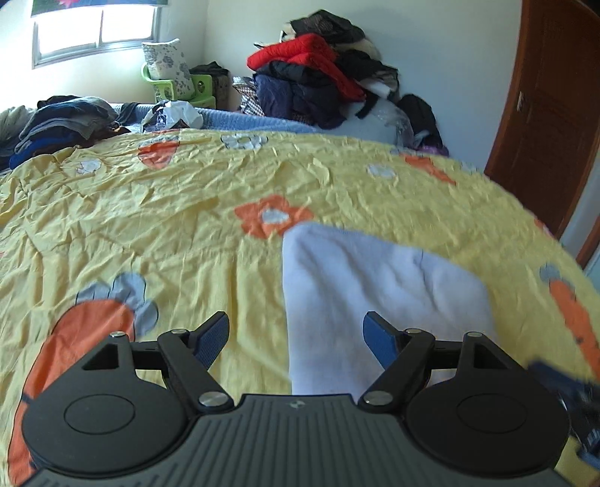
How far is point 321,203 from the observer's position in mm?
386

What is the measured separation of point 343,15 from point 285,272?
7.253 ft

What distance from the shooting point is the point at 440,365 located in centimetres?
8.0

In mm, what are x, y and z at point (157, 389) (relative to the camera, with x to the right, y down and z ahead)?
(-35, 35, 59)

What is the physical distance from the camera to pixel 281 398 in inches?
2.41

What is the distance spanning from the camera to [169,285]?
0.775 feet

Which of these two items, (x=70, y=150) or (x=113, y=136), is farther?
(x=113, y=136)

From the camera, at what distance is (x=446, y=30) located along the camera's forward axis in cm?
128.4

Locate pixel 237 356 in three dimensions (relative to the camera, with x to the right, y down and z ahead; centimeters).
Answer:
(-4.3, 7.9, 19.3)

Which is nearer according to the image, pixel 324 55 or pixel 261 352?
pixel 261 352

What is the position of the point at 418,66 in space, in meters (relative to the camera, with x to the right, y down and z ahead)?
(0.854, -1.289, 1.531)

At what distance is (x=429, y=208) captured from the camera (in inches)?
16.70

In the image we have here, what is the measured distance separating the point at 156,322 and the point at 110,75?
2.300m

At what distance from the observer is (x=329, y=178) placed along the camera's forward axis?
455 mm

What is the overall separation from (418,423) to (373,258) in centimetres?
21.9

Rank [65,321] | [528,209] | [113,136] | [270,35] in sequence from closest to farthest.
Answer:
[65,321], [113,136], [528,209], [270,35]

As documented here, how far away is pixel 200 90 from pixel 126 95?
62.8cm

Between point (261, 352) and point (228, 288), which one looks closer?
point (261, 352)

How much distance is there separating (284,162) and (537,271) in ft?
1.554

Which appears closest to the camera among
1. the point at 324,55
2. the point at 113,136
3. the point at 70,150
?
the point at 70,150

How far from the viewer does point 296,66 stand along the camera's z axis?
123.4cm

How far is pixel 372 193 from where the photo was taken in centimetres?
43.1

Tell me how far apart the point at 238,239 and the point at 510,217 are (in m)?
0.533
